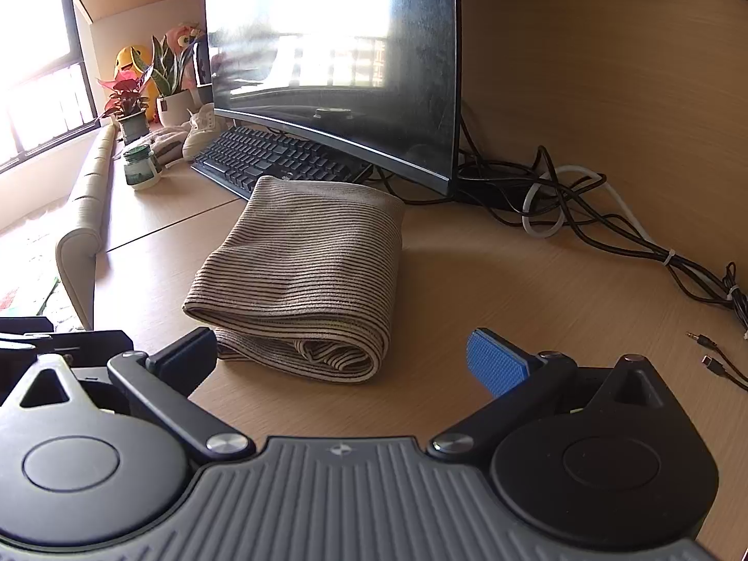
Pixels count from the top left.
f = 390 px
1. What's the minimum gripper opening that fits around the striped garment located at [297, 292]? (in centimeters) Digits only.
15.0
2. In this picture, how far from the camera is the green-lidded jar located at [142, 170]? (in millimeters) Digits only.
705
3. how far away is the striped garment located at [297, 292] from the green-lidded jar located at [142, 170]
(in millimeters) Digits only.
599
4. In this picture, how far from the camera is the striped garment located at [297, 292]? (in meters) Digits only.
0.275
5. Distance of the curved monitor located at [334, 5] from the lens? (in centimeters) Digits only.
35.8
